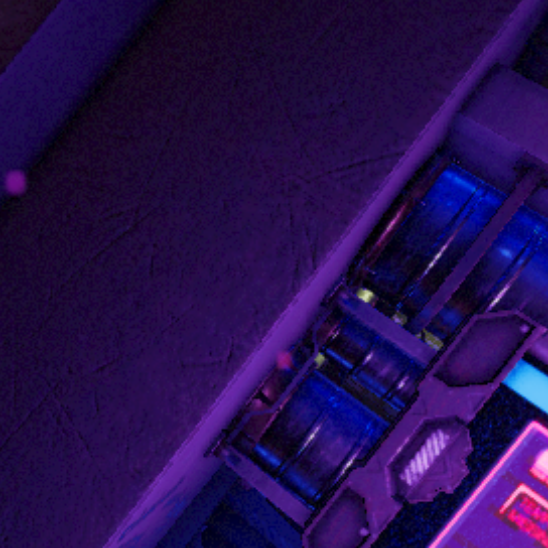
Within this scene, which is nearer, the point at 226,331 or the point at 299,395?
the point at 226,331

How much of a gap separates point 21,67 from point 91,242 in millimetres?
1612

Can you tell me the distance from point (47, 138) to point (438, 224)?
13.4ft

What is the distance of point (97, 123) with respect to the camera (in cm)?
595

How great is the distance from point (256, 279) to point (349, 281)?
2391 millimetres

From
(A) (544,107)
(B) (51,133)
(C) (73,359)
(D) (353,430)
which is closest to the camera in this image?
(C) (73,359)

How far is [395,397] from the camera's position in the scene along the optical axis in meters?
8.27

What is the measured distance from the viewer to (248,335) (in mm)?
5461

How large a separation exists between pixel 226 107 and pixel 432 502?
4071 millimetres

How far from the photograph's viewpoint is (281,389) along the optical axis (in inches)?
294

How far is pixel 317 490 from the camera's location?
24.3ft

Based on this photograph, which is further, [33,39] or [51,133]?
[51,133]

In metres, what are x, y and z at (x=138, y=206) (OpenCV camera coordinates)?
(-1.27, -0.61, 5.76)

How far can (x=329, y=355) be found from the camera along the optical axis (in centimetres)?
848

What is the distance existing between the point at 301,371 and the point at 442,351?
1.69 m

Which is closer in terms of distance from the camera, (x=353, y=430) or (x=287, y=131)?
(x=287, y=131)

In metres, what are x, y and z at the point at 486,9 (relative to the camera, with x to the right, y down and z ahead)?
(1.78, -2.29, 6.02)

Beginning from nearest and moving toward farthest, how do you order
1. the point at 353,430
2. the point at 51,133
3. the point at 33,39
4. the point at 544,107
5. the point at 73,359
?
the point at 33,39 < the point at 73,359 < the point at 51,133 < the point at 544,107 < the point at 353,430

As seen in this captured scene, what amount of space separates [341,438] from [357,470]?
126 cm

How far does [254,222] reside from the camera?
568 centimetres

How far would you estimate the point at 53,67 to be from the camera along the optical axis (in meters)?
5.29

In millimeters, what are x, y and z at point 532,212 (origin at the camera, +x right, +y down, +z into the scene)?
(2684, -649, 7477)

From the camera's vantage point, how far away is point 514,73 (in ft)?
23.3
